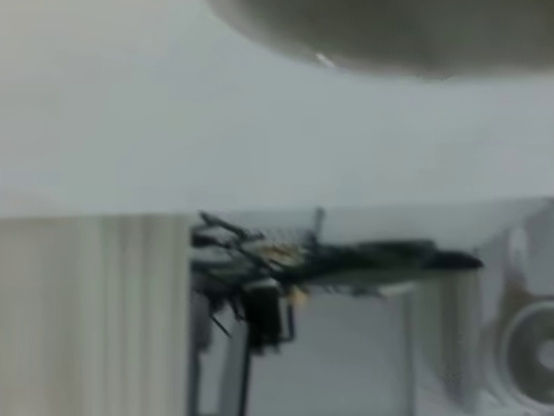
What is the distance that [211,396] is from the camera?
175.6cm

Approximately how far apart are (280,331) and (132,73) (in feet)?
4.986

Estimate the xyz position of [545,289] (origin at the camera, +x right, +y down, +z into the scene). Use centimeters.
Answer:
(60.3, 18.5, 218.2)

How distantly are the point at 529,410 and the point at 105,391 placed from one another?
188.8cm

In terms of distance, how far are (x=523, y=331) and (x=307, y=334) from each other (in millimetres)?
523

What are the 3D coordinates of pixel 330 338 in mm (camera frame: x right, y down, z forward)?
(134, 326, 2382)

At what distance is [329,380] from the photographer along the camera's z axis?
237.6cm

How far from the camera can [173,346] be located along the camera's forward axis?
2.497ft

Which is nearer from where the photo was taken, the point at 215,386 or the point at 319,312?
the point at 215,386

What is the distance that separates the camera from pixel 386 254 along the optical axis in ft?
5.034

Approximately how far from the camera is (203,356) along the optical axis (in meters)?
1.837

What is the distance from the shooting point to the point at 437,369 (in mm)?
2417

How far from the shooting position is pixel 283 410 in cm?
235.1

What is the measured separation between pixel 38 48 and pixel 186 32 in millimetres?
58

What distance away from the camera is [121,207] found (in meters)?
0.666

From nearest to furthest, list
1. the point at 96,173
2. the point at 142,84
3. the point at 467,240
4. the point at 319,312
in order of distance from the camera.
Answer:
the point at 142,84
the point at 96,173
the point at 467,240
the point at 319,312

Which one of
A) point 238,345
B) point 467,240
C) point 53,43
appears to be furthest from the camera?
point 238,345

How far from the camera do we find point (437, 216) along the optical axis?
1234 mm

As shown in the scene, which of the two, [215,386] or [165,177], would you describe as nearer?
[165,177]

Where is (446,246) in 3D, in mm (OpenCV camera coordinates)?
(262, 60, 1494)

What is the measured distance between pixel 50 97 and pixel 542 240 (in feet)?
6.229

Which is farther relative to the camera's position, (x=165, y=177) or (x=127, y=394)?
(x=127, y=394)

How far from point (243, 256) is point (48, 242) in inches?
29.60
